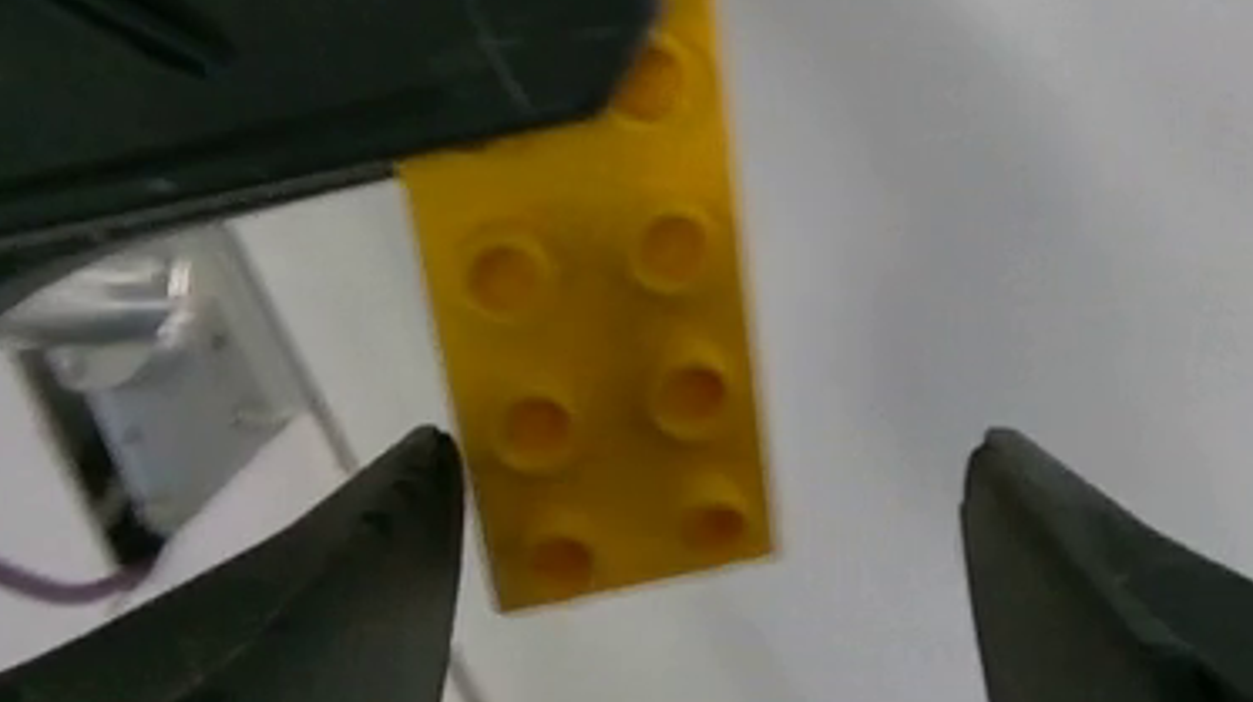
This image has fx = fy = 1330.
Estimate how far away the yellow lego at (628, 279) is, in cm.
13.1
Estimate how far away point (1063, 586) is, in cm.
10.3
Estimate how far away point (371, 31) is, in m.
0.11
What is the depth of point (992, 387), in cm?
32.6
